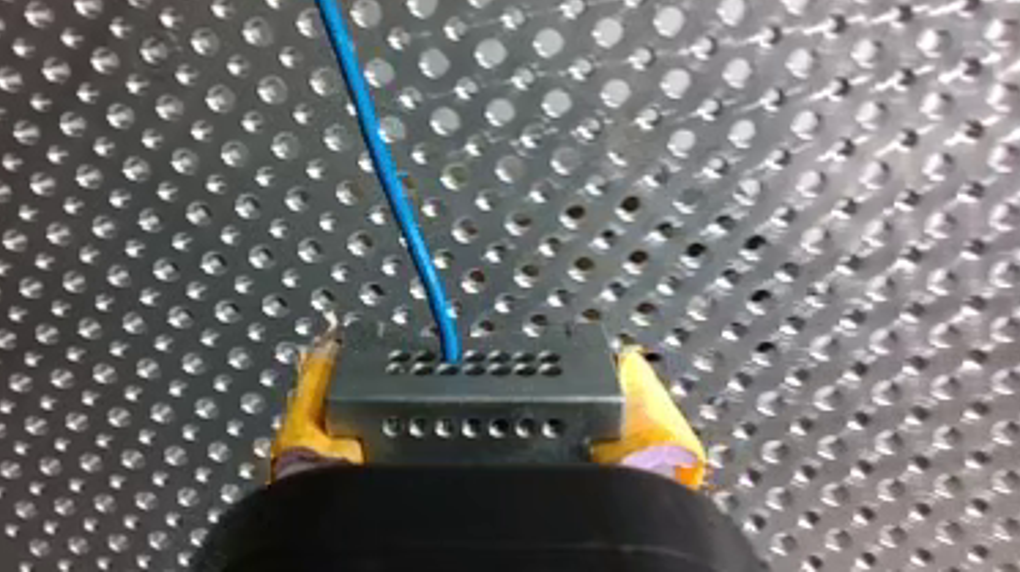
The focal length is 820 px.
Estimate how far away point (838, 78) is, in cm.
27.0
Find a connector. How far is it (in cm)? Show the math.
Pixel: (474, 395)
Endpoints: (326, 392), (622, 395)
Size in pixels = √((622 - 326)² + (395 - 392)²) = 296 px
Actual size ≈ 4.1 cm
Distance = focal length × actual size / size in pixels = 820 × 4.1 / 296 = 11.4 cm
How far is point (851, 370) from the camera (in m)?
0.301
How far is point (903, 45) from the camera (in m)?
0.264
